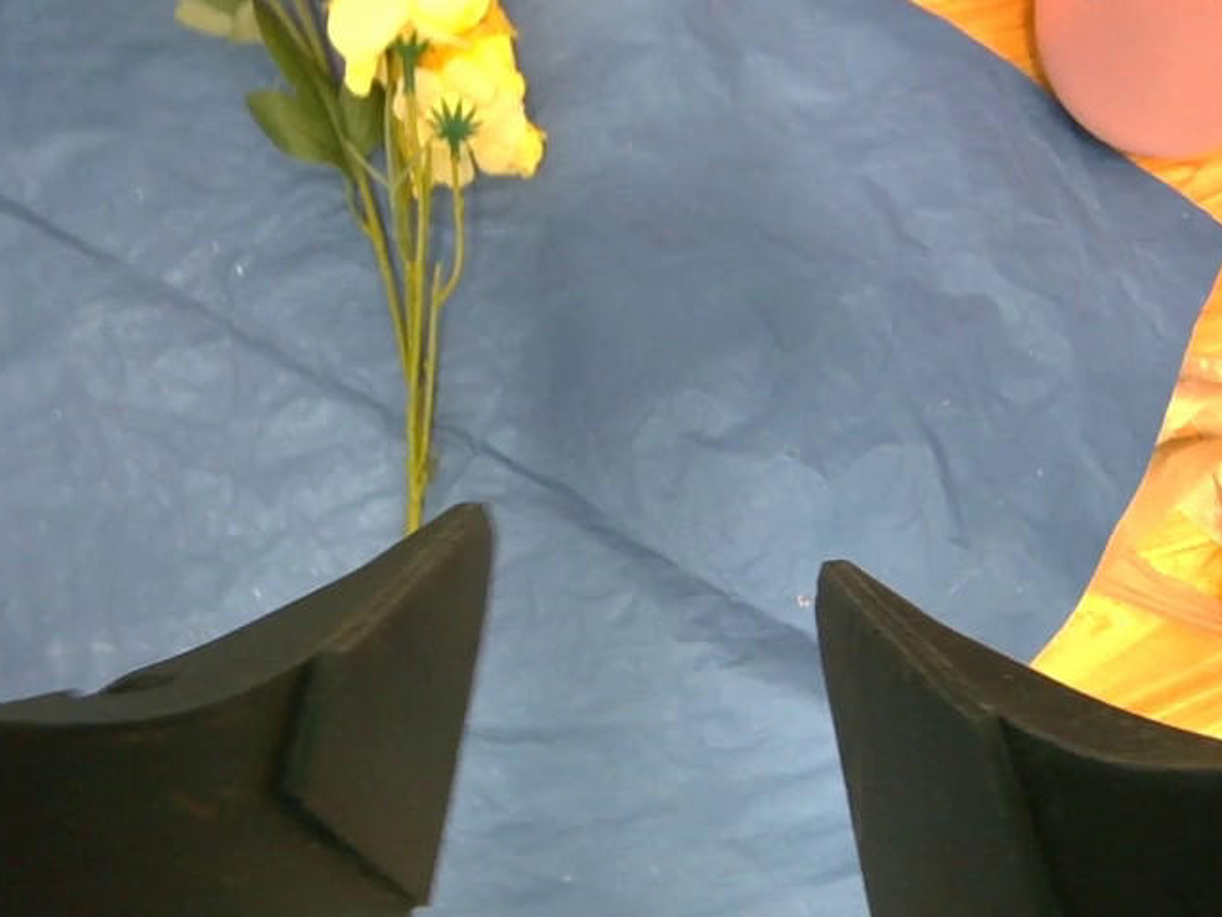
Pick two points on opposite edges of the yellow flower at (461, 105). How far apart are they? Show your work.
Real size ≈ 4.4 cm
Endpoints: (416, 119), (526, 86)
Size in pixels = √((526 - 416)² + (119 - 86)²) = 115 px
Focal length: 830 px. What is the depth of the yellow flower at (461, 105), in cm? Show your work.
Depth = focal length × real size / size in pixels = 830 × 4.4 / 115 = 31.8 cm
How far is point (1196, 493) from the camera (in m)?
0.39
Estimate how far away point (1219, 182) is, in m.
0.39
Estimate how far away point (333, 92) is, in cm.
31.7
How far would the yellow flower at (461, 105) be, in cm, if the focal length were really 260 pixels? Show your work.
Depth = focal length × real size / size in pixels = 260 × 4.4 / 115 = 9.9 cm
